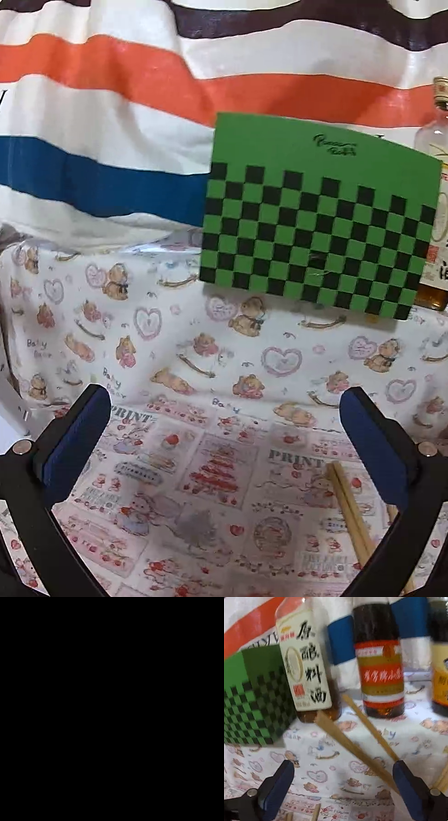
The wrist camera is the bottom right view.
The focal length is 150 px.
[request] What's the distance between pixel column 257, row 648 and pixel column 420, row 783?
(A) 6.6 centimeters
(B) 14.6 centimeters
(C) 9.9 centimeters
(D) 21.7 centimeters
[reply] D
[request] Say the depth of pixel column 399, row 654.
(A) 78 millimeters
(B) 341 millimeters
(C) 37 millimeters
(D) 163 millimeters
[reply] D
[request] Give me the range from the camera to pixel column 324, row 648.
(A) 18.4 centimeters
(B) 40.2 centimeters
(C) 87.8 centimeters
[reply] A
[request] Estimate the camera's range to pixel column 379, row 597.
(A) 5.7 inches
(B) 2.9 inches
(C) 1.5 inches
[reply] A
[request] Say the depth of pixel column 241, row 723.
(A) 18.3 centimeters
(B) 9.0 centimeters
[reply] A
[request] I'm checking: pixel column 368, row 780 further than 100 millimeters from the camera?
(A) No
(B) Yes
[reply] B
